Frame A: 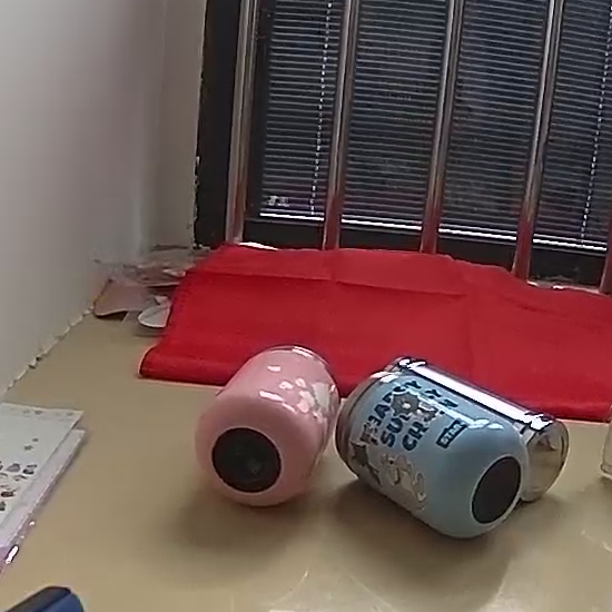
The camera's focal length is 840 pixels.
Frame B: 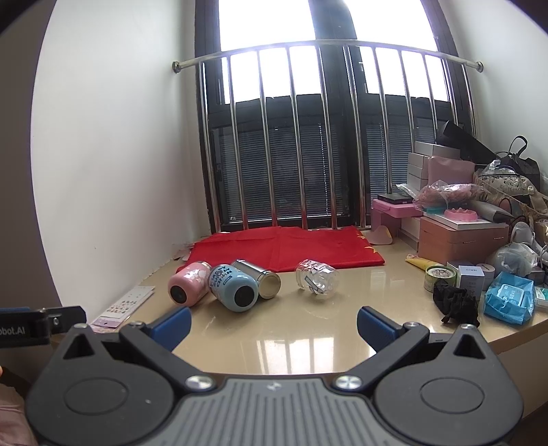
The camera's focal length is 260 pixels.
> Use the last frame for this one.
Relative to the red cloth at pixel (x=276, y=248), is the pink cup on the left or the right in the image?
Left.
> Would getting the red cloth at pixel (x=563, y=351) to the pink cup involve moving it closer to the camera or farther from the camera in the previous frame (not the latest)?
Closer.
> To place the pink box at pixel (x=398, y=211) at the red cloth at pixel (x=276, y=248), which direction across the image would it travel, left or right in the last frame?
Left.
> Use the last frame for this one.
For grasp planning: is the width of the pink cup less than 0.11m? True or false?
True.
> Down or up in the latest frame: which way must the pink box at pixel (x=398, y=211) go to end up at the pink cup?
Down.
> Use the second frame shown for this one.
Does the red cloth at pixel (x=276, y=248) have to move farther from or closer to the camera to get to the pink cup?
Closer.
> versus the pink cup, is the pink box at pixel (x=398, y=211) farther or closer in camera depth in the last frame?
Farther.
